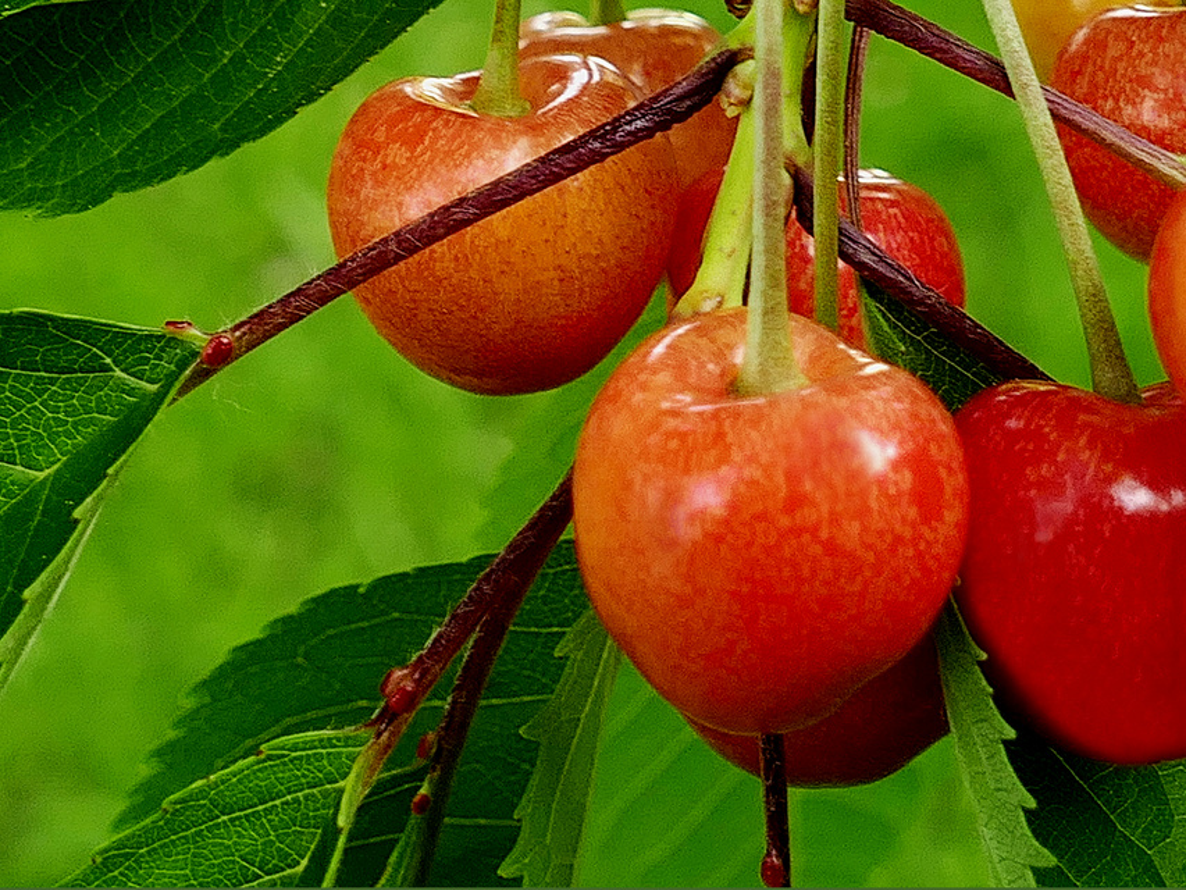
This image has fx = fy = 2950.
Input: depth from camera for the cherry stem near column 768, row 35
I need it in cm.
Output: ~15.7 centimeters.
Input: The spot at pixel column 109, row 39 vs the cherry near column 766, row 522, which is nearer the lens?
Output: The cherry near column 766, row 522.
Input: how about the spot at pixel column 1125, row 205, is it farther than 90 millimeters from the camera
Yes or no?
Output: Yes.
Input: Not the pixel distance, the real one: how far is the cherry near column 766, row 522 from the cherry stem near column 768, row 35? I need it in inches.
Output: ~1.0 inches.
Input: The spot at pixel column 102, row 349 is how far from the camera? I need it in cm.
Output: ~18.5 centimeters.
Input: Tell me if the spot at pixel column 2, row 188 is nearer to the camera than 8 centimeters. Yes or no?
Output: No.
